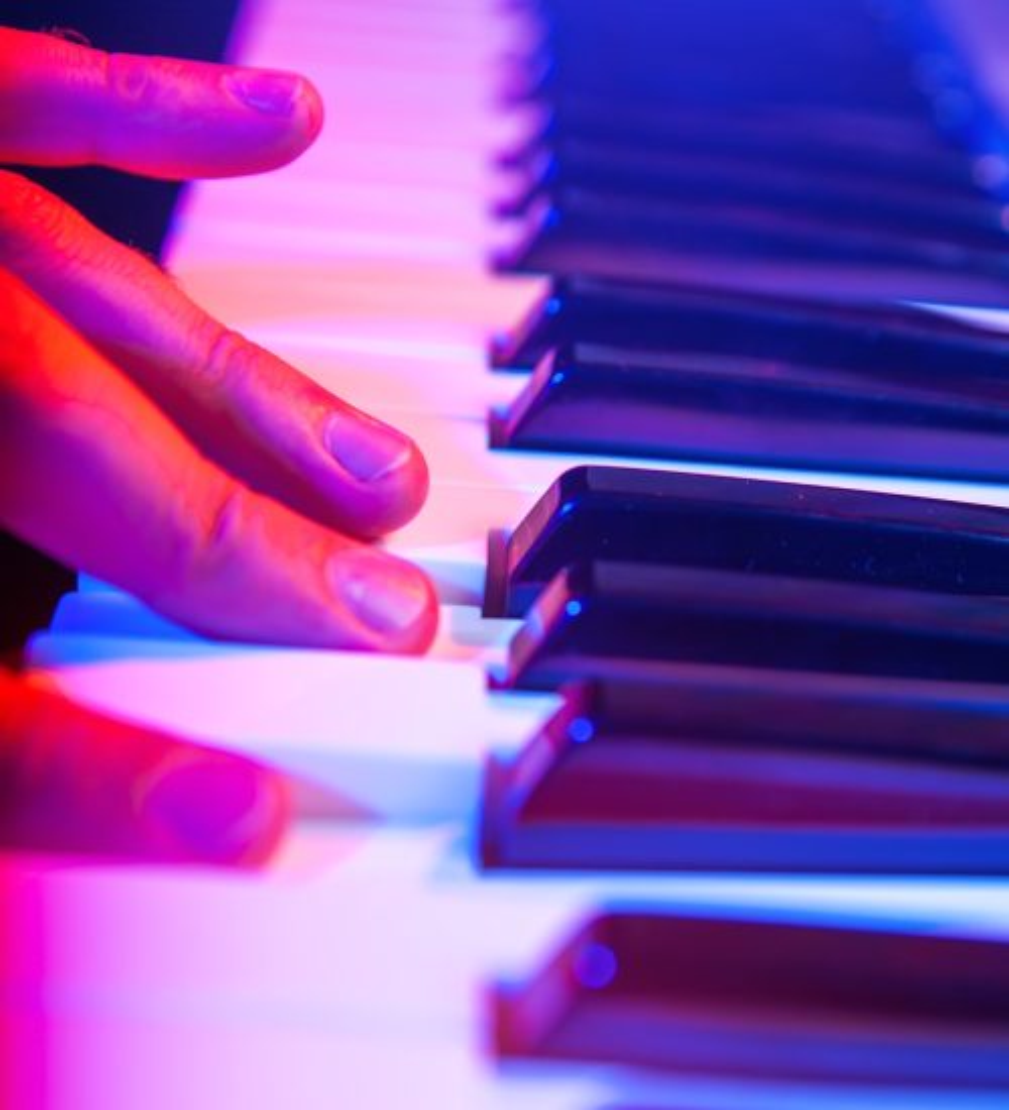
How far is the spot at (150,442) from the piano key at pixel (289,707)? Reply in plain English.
That's roughly 32 mm.
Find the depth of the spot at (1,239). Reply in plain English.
Maybe 236 mm.
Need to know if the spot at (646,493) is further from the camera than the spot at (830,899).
yes
